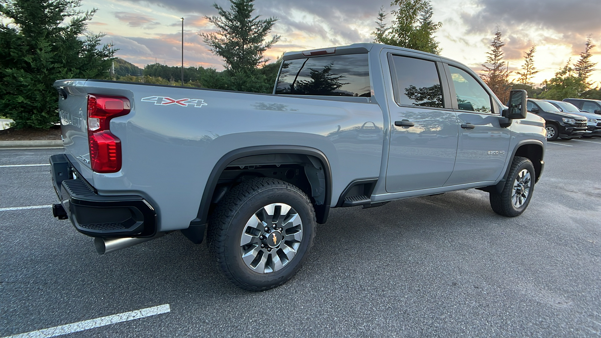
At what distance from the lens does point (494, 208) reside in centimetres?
477

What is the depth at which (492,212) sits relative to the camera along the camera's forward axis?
4.98m

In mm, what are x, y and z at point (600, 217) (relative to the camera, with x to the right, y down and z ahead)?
(4183, 678, 5020)

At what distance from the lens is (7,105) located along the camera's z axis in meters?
9.62

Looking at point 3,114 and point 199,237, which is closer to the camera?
point 199,237

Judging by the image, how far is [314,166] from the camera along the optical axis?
9.51 feet

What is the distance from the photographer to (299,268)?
286 centimetres

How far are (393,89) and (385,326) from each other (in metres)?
2.01

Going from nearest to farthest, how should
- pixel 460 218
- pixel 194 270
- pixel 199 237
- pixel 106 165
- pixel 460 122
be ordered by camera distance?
1. pixel 106 165
2. pixel 199 237
3. pixel 194 270
4. pixel 460 122
5. pixel 460 218

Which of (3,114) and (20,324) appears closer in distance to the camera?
(20,324)

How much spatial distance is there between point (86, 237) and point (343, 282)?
2.53m

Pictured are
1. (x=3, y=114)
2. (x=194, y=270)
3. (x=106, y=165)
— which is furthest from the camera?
(x=3, y=114)

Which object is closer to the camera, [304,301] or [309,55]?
[304,301]

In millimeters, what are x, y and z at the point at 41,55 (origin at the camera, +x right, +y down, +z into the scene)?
(-6933, -3046, 9648)

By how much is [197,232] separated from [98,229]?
1.96 feet

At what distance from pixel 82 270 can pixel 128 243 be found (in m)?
0.97

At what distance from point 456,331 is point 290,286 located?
3.95 feet

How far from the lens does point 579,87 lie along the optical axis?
32.1 metres

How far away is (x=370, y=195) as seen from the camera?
3.29 m

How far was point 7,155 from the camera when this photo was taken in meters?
7.61

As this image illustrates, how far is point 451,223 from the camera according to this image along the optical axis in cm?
447

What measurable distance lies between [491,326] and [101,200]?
260cm

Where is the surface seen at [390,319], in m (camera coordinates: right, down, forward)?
(0.61, 1.02, 2.44)
